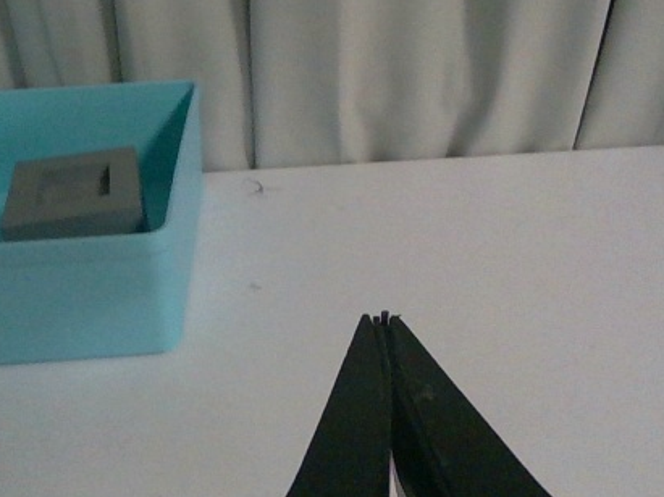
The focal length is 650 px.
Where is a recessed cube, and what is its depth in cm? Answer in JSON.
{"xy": [84, 194], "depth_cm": 44.8}
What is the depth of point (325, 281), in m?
0.48
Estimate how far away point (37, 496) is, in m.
0.34
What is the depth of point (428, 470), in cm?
7.1
